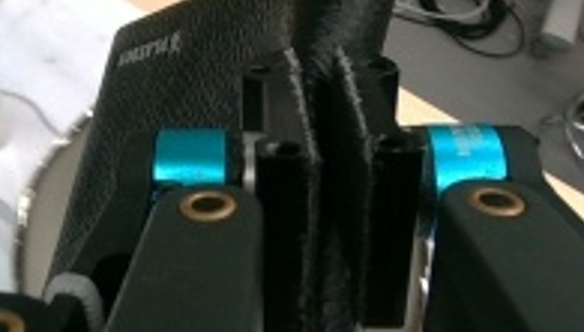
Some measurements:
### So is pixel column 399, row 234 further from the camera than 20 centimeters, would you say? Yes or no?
No.

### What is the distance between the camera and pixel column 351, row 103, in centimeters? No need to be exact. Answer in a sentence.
Relative to the camera, pixel column 351, row 103 sits at a depth of 10 centimeters.

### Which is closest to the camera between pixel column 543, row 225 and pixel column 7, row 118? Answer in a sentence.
Comparing pixel column 543, row 225 with pixel column 7, row 118, the nearer to the camera is pixel column 543, row 225.

